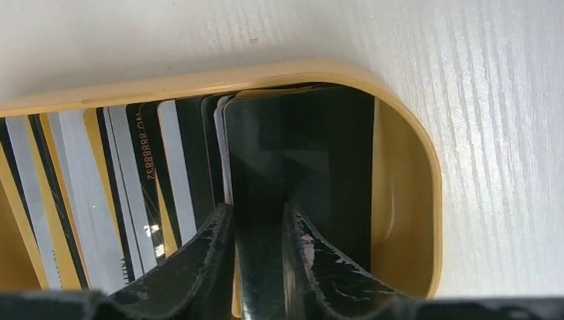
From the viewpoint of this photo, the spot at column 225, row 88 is 13 cm away.
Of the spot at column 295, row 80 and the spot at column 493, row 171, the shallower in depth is the spot at column 295, row 80.
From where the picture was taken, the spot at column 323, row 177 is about 14 cm away.
